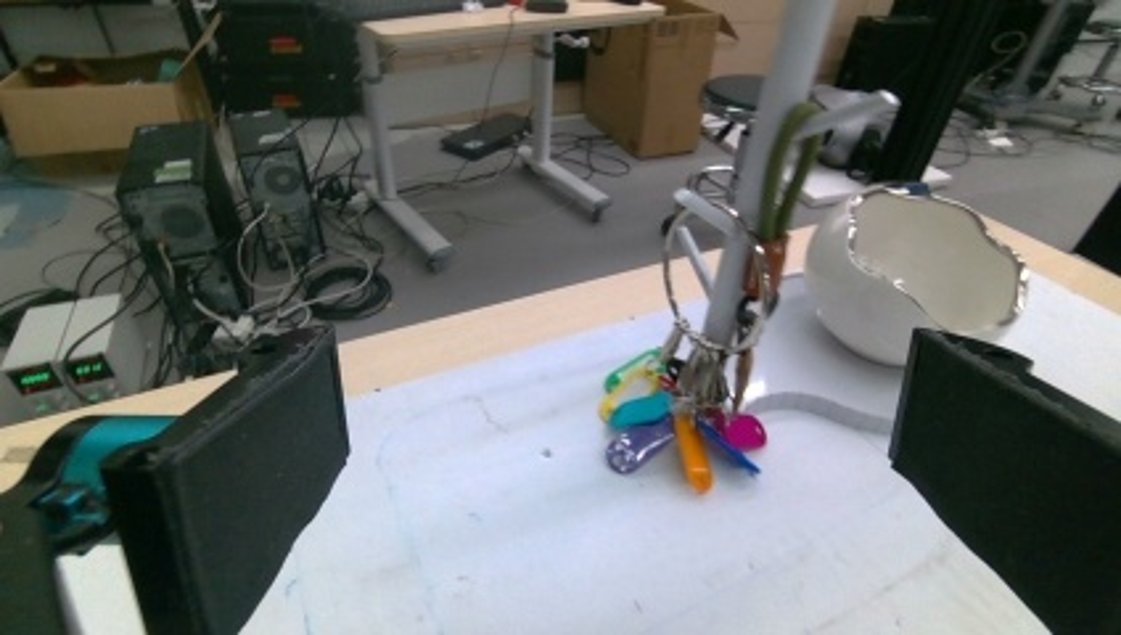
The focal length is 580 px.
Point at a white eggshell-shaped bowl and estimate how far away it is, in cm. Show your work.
Location: (908, 265)
Endpoints: (814, 301), (994, 240)
Span in pixels = sqrt((994 - 814)^2 + (301 - 240)^2) = 190 px
Real span ≈ 13.8 cm
Depth = focal length * real span / span in pixels = 580 * 13.8 / 190 = 42.1 cm
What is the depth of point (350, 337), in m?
1.394
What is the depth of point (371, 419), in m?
0.362
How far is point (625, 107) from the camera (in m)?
2.306
